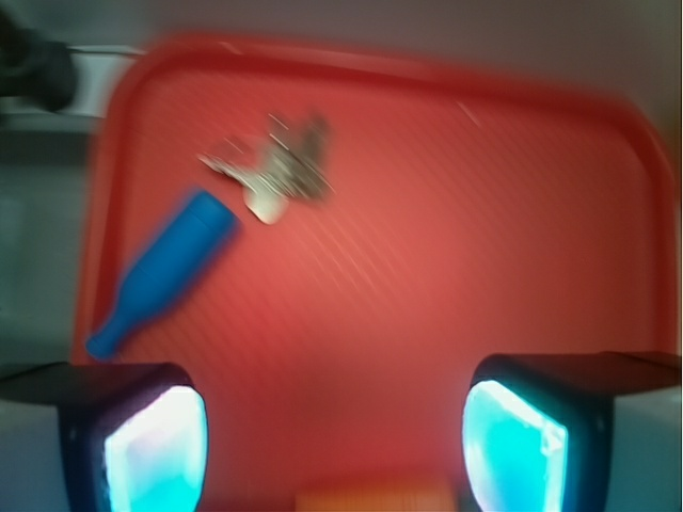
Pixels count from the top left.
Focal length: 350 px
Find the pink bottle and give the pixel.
I'd need a view that shows the pink bottle, and this one doesn't.

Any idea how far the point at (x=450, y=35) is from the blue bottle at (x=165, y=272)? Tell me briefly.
They're about 27.3 centimetres apart.

